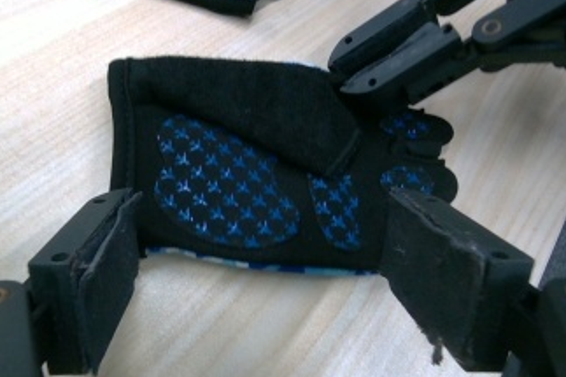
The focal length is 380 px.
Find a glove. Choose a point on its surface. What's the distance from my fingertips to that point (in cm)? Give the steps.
Where the fingertips would meet: at (263, 209), depth ≈ 11.4 cm
Glove: at (265, 170), depth ≈ 12.4 cm
Forward = object depth - fingertip depth = 12.4 - 11.4 = 1.0 cm
Right of the fingertips ≈ 0.1 cm
Down from the fingertips ≈ -1.2 cm
Straight-line distance = √(forward² + right² + down²) = √(1.0² + 0.1² + (-1.2)²) = 1.6 cm
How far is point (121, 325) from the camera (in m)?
0.102
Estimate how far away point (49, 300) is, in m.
0.063
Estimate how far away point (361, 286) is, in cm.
12.0
